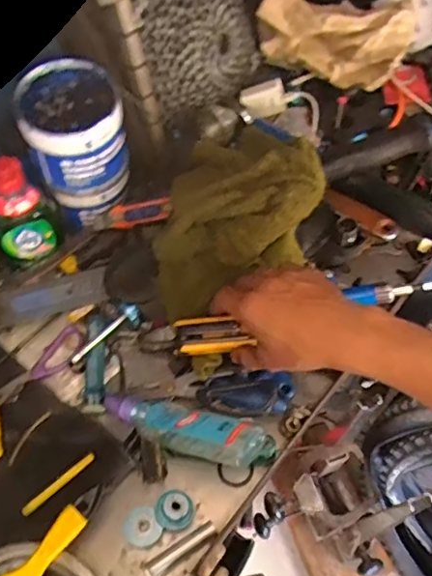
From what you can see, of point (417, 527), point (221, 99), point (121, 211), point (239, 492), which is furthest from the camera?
point (417, 527)

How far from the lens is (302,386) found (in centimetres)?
58.0

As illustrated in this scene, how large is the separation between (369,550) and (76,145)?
1.086m

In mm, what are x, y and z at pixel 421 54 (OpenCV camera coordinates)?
(264, -298, 745)

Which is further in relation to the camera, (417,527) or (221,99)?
(417,527)

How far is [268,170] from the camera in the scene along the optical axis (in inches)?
22.64

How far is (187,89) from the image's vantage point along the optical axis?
676 mm

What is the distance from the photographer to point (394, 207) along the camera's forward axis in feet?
1.970

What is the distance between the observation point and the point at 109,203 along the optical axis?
64.4 cm

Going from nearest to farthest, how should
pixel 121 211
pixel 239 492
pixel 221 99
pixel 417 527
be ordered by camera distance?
pixel 239 492
pixel 121 211
pixel 221 99
pixel 417 527

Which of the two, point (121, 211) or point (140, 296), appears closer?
point (140, 296)

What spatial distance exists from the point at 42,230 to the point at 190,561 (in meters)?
0.370

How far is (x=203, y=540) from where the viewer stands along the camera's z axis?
50.1cm

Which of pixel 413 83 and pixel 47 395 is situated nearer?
pixel 47 395

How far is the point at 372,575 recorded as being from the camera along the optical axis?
3.914 ft

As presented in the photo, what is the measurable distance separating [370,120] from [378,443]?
2.513 feet

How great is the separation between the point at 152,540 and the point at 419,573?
936mm

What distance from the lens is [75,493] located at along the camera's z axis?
0.526 meters

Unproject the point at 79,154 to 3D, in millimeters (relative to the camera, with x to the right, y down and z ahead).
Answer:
(-133, -129, 549)

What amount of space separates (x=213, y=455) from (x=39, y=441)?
17.6 centimetres

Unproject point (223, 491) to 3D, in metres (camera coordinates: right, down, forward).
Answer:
(0.007, 0.199, 0.532)

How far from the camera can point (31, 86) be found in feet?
1.879

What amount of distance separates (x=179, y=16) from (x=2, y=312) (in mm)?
374
